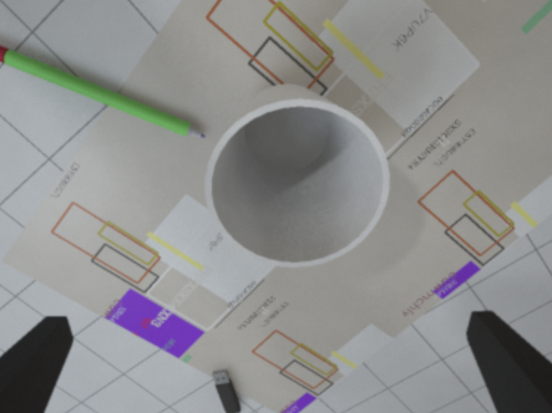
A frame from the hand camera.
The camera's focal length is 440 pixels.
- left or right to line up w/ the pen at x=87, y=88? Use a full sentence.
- To reach the pen at x=87, y=88, the hand has to go left.
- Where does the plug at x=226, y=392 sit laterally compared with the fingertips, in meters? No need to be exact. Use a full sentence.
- Lining my fingers up with the plug at x=226, y=392 takes a sideways move of 0.04 m left.
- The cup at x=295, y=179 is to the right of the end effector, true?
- Yes.
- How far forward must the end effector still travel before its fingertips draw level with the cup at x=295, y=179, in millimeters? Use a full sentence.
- To be level with the cup at x=295, y=179, the gripper must still advance 170 mm.
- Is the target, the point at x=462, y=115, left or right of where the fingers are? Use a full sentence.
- From the hand's current position, the point at x=462, y=115 is to the right.
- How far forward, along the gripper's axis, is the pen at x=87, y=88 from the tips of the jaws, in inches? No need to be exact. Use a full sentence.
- Only counting the approach direction, the pen at x=87, y=88 is forward of the fingertip plane by 7 in.
